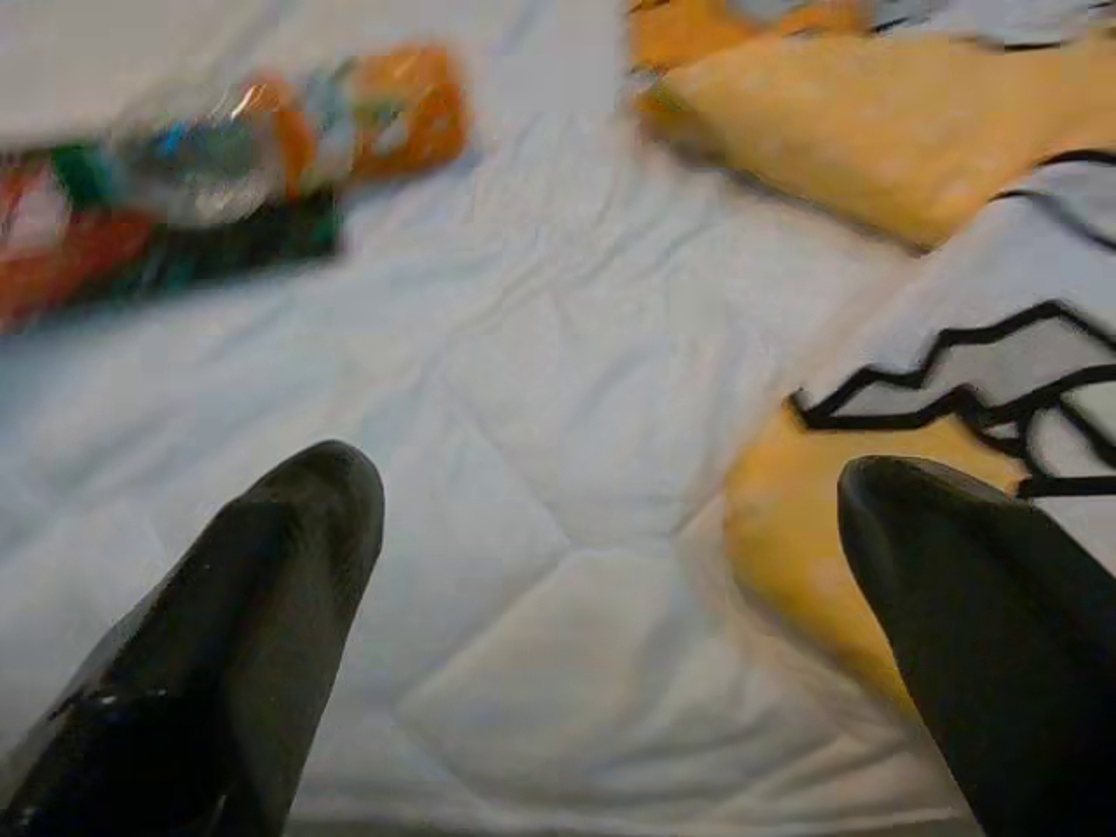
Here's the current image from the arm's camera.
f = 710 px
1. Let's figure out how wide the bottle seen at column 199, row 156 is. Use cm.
Around 5.5 centimeters.
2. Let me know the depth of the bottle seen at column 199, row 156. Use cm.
Around 32.3 centimeters.
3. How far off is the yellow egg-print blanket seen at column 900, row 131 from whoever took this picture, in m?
Around 0.303 meters.
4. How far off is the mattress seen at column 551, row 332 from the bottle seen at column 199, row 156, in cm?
Around 18.7 centimeters.
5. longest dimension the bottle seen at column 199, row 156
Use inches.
Around 6.6 inches.
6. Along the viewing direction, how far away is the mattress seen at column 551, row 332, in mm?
Around 286 millimeters.
